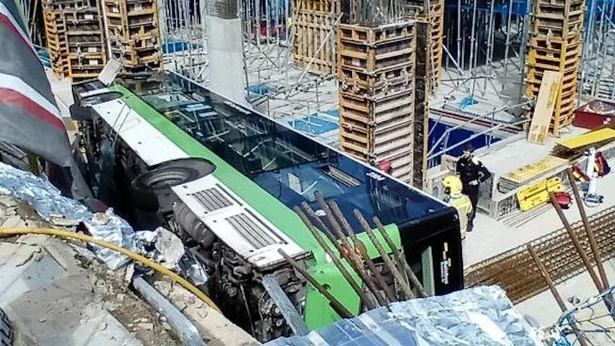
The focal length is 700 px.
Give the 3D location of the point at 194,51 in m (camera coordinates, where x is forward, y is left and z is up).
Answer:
(22.73, 3.67, 3.94)

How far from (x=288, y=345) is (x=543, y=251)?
293 inches

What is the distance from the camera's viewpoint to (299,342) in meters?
3.26

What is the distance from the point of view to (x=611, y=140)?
533 inches

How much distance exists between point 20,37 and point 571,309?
16.1ft

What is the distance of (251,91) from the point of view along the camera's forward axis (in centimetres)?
1884

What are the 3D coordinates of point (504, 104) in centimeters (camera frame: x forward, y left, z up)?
(1788, -501, 175)

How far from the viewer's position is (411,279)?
5277 millimetres

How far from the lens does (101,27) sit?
18.0 m

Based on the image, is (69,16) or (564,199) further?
(69,16)

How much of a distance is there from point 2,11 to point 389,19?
21.9ft

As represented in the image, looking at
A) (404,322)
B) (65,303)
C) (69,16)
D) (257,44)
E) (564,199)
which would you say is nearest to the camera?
(404,322)

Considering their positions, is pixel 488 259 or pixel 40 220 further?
pixel 488 259

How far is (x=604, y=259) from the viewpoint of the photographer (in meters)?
10.5

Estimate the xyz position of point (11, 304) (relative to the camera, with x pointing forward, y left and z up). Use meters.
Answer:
(4.00, 1.69, -0.75)

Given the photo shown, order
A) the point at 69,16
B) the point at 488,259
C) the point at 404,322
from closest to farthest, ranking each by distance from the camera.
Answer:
the point at 404,322 < the point at 488,259 < the point at 69,16

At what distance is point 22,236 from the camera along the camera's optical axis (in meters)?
4.84

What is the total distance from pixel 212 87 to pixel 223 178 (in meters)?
6.49

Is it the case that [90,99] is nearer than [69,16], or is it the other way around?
[90,99]

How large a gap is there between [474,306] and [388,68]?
8.15m

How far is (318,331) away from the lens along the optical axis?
3.35 meters

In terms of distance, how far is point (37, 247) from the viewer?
4.70 meters

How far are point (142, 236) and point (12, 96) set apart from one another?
6.17ft
